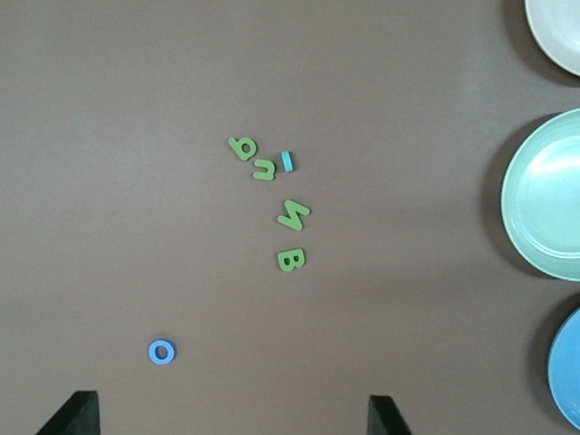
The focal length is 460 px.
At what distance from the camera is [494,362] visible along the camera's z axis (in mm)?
576

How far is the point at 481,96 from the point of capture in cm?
55.0

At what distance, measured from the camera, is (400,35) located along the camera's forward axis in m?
0.543

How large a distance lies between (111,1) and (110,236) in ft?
0.913

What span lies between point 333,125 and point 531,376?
0.400m

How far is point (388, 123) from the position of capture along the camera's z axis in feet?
1.808

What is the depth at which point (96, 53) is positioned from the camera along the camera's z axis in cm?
54.1

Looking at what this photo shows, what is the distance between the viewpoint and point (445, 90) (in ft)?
1.799

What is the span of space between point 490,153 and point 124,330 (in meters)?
0.501

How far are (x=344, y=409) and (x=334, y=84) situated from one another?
40.5 cm

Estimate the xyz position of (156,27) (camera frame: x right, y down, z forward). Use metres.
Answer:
(-0.158, -0.223, 0.540)

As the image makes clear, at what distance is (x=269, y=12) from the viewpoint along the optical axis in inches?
21.24

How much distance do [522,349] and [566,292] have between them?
87mm

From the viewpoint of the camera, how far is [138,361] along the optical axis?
0.573 meters

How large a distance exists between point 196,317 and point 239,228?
12.8 cm

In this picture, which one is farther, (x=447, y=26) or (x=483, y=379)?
(x=483, y=379)

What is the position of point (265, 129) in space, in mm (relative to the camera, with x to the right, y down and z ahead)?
(-30, -105, 551)

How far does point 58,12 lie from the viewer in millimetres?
537

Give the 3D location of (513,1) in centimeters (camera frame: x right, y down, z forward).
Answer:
(25.0, -24.2, 54.1)

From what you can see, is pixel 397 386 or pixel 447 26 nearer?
pixel 447 26
